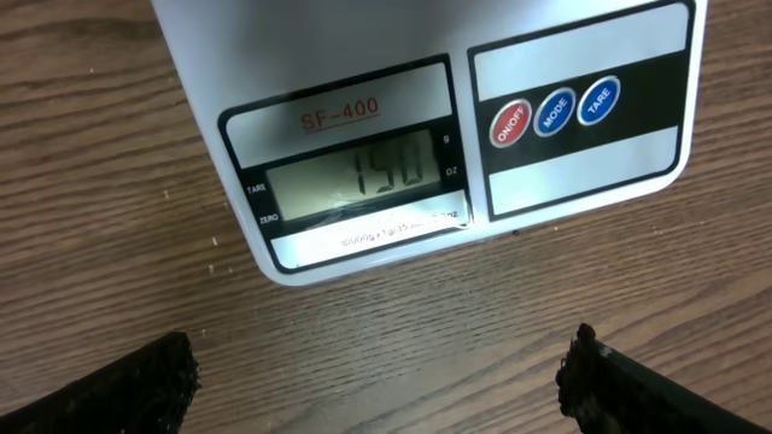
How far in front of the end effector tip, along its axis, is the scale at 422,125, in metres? ~0.047 metres
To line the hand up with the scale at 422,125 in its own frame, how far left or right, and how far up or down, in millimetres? Right: 11 millimetres and up: 45 millimetres
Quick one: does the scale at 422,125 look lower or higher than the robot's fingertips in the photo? Higher
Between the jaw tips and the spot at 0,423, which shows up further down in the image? The spot at 0,423
